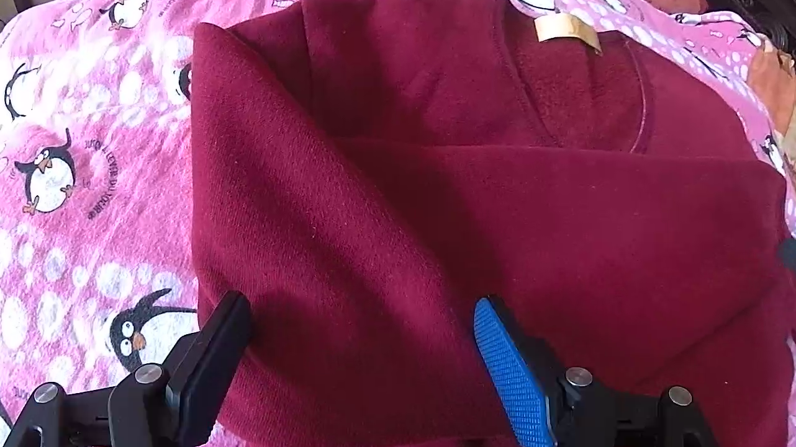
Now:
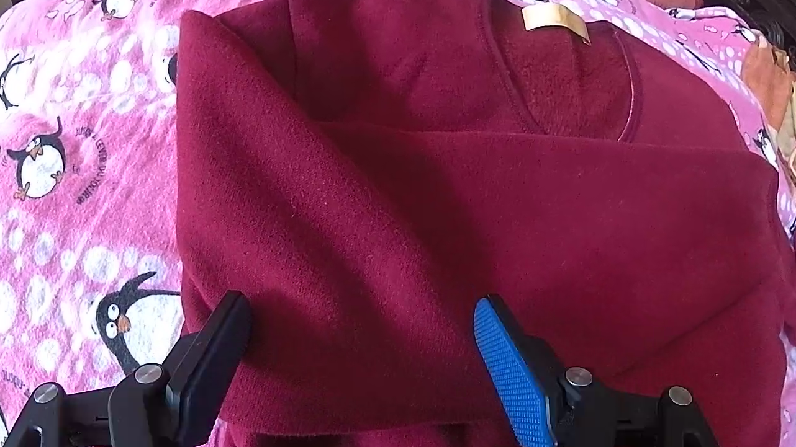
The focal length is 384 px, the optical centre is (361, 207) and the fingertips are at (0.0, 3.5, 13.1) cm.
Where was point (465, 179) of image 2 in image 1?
[481, 194]
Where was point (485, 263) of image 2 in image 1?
[499, 277]
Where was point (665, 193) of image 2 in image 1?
[678, 205]
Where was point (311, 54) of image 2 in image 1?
[326, 69]
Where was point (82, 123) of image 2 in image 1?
[92, 135]
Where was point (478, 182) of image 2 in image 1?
[494, 197]
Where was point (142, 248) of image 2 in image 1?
[156, 264]
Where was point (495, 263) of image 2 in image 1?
[510, 277]
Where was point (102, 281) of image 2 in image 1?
[115, 297]
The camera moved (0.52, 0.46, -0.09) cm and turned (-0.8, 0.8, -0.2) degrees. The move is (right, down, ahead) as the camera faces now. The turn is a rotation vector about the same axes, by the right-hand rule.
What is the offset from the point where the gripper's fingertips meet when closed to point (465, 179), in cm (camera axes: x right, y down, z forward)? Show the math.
Same point in image 1: (481, 194)
Lens distortion: too large to triangulate
Estimated depth ≈ 14.7 cm
Right of the camera = (x − centre x) × depth ÷ focal length = (465 − 361) × 14.7 ÷ 384 = 4.0 cm
Down from the camera = (y − centre y) × depth ÷ focal length = (179 − 207) × 14.7 ÷ 384 = -1.1 cm
From the fingertips = (right, down, depth) − fingertips = (4.0, -1.1, 14.7) − (0.0, 3.5, 13.1) = (4.0, -4.6, 1.6) cm
Is that point where the fingertips would close? no
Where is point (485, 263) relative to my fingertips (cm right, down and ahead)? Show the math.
Same point in image 1: (499, 277)
Lens distortion: too large to triangulate
Estimated depth ≈ 13.6 cm
Right of the camera ≈ 4.6 cm
Down from the camera ≈ 2.1 cm
From the fingertips = (right, down, depth) − fingertips = (4.6, 2.1, 13.6) − (0.0, 3.5, 13.1) = (4.6, -1.4, 0.5) cm
Is that point where the fingertips would close? maybe
